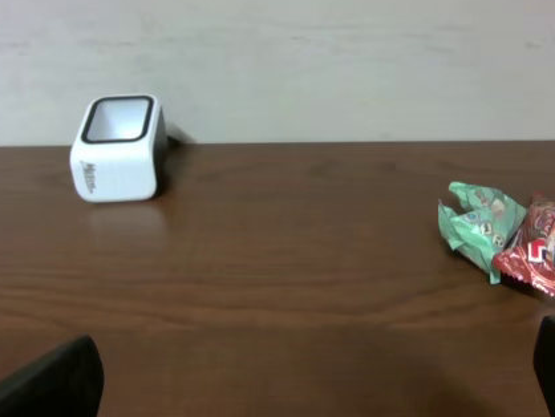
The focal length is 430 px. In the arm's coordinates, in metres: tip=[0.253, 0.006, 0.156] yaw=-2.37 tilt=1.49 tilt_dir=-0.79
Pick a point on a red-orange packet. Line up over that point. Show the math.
Red-orange packet: at (530, 260)
Where the gripper would land: below the picture
Offset right in the picture ≈ 0.166 m
Offset up in the picture ≈ 0.199 m
Picture right, in the arm's axes = (cos(yaw), sin(yaw)) = (cos(-2.37), sin(-2.37)) = (-0.717, -0.697)
Picture up, in the arm's axes = (-sin(yaw), cos(yaw)) = (0.697, -0.717)
Move = offset right × picture right + offset up × picture up = 0.166 × (-0.717, -0.697) + 0.199 × (0.697, -0.717) = (0.020, -0.258) m
New position = tip + move = (0.253, 0.006) + (0.020, -0.258) = (0.273, -0.252) m
Distance to move = √(0.020² + (-0.258)²) = 0.259 m
Lined up to begin with (within 0.02 m)? 0.259 ≥ 0.02, so no
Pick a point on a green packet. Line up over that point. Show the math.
Green packet: at (479, 221)
Where the gripper would land: below the picture
Offset right in the picture ≈ 0.143 m
Offset up in the picture ≈ 0.249 m
Picture right, in the arm's axes = (cos(yaw), sin(yaw)) = (cos(-2.37), sin(-2.37)) = (-0.717, -0.697)
Picture up, in the arm's axes = (-sin(yaw), cos(yaw)) = (0.697, -0.717)
Move = offset right × picture right + offset up × picture up = 0.143 × (-0.717, -0.697) + 0.249 × (0.697, -0.717) = (0.071, -0.278) m
New position = tip + move = (0.253, 0.006) + (0.071, -0.278) = (0.324, -0.272) m
Distance to move = √(0.071² + (-0.278)²) = 0.287 m
Lined up to begin with (within 0.02 m)? 0.287 ≥ 0.02, so no
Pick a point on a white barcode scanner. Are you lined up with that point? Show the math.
White barcode scanner: at (120, 149)
Where the gripper would land: below the picture
Offset right in the picture ≈ -0.200 m
Offset up in the picture ≈ 0.354 m
Picture right, in the arm's axes = (cos(yaw), sin(yaw)) = (cos(-2.37), sin(-2.37)) = (-0.717, -0.697)
Picture up, in the arm's axes = (-sin(yaw), cos(yaw)) = (0.697, -0.717)
Move = offset right × picture right + offset up × picture up = -0.200 × (-0.717, -0.697) + 0.354 × (0.697, -0.717) = (0.390, -0.114) m
New position = tip + move = (0.253, 0.006) + (0.390, -0.114) = (0.643, -0.108) m
Distance to move = √(0.390² + (-0.114)²) = 0.406 m
Lined up (within 0.02 m)? 0.406 ≥ 0.02, so no
